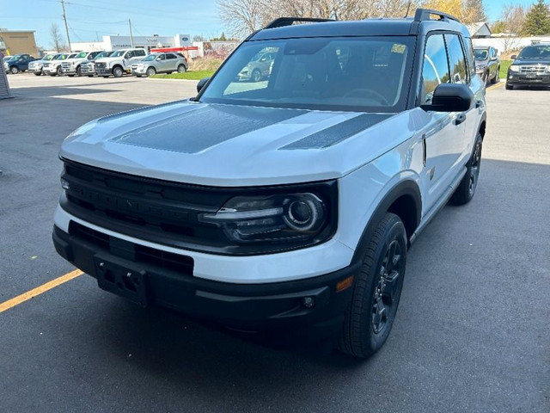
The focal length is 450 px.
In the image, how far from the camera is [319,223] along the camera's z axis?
80.6 inches

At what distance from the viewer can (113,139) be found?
8.11 feet

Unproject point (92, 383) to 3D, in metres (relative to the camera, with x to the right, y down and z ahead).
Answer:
(-1.02, 0.99, 2.54)

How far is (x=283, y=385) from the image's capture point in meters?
2.52

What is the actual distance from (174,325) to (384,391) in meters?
1.42

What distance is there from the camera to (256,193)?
1.99 m

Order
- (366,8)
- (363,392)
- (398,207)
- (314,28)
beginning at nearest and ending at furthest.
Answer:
(363,392)
(398,207)
(314,28)
(366,8)

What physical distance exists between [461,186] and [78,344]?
4202 mm

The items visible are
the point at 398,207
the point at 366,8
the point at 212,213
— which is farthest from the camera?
the point at 366,8

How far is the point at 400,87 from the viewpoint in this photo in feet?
10.0

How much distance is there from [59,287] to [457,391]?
9.54ft

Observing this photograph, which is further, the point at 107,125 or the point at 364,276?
the point at 107,125

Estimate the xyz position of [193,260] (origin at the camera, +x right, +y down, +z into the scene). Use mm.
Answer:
(-369, 244, 2068)

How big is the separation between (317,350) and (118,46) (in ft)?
254

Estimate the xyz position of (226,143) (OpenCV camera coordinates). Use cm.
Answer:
(-24, -31, 224)

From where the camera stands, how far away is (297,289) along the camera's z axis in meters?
2.00

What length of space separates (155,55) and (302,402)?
32.7m

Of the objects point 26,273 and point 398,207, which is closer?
point 398,207

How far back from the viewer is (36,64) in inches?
1468

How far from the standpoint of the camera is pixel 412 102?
9.81ft

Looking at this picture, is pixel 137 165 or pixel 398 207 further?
pixel 398 207

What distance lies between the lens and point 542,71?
54.3ft

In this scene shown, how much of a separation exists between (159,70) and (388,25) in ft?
102
